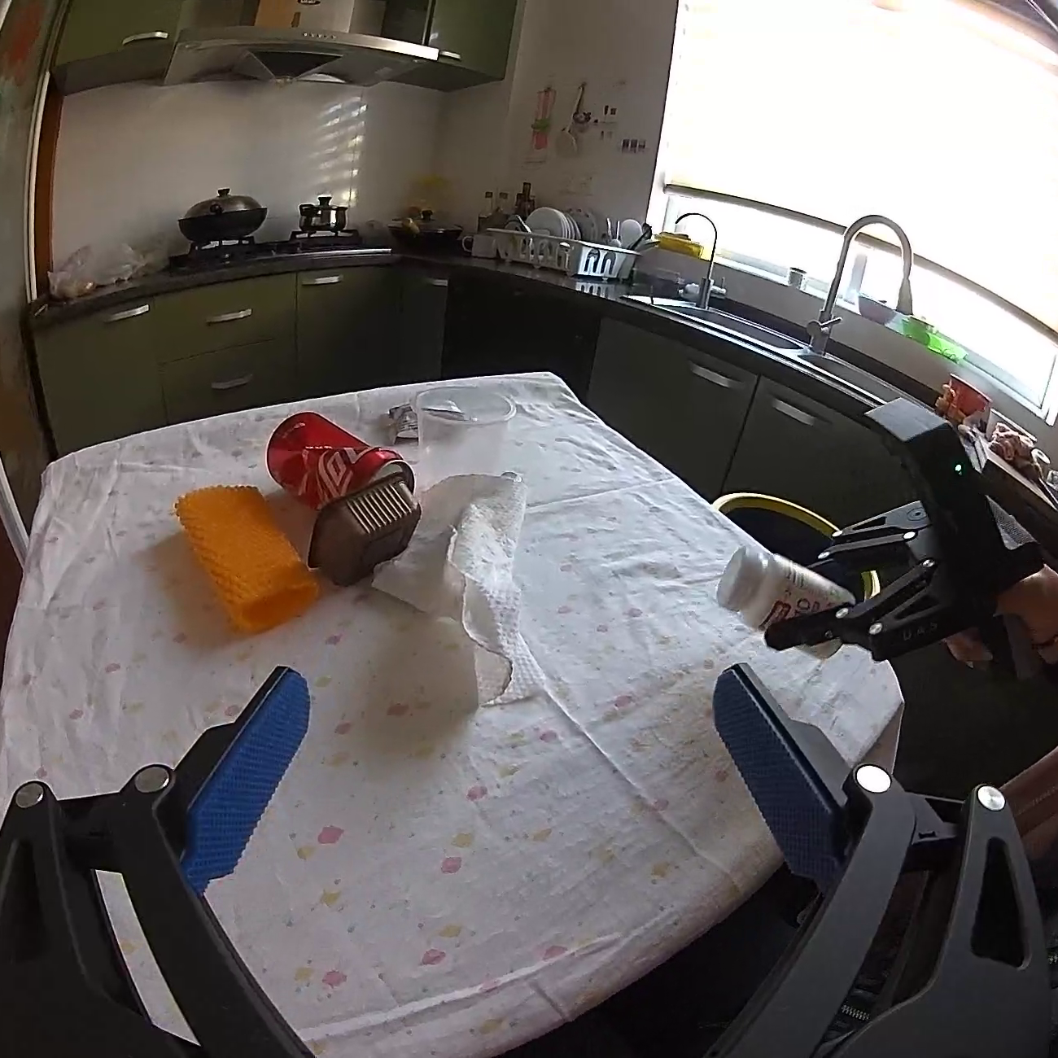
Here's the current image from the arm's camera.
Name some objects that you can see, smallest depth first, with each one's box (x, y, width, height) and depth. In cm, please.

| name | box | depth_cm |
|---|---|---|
| orange mesh sponge | [175, 487, 143, 146] | 26.8 |
| white paper towel | [373, 474, 167, 232] | 26.9 |
| brown plastic container | [308, 474, 113, 112] | 27.5 |
| red soda can | [267, 413, 147, 97] | 33.1 |
| silver faucet | [807, 215, 107, 137] | 98.0 |
| white dish rack | [487, 229, 153, 52] | 133.2 |

